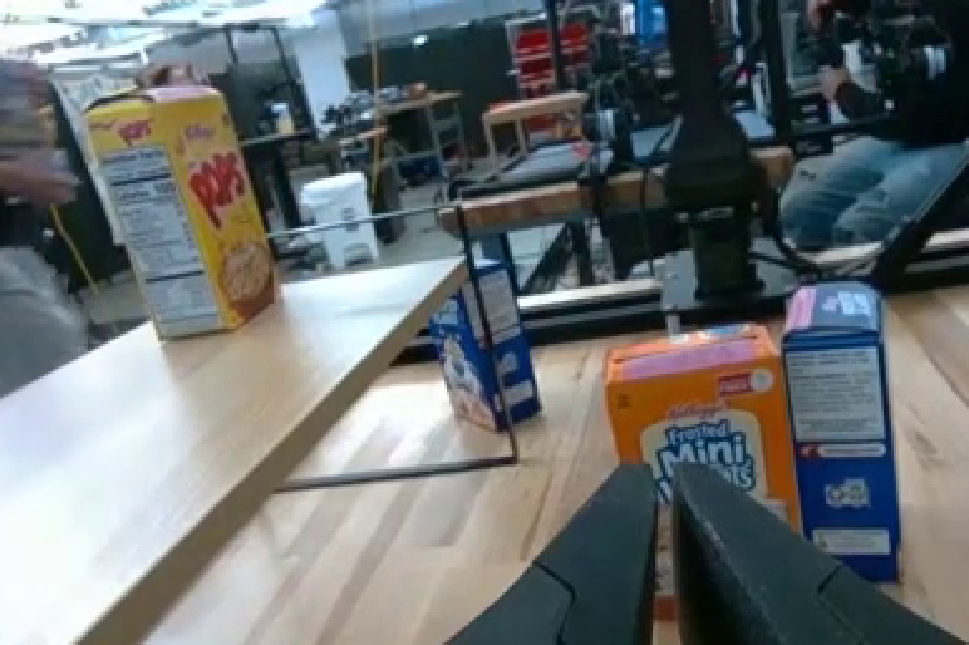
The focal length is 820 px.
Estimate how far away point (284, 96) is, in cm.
428.2
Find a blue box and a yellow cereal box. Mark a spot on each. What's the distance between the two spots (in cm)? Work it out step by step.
Blue box: pixel (832, 345), depth ≈ 33.6 cm
Yellow cereal box: pixel (174, 174), depth ≈ 40.3 cm
Difference in the image plane ≈ 32.0 cm
Depth difference = 40.3 − 33.6 = 6.7 cm
Total distance = √(difference in the image plane² + depth difference²) = √(32.0² + 6.7²) = 32.7 cm
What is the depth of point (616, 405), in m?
0.342
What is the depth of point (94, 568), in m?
0.214
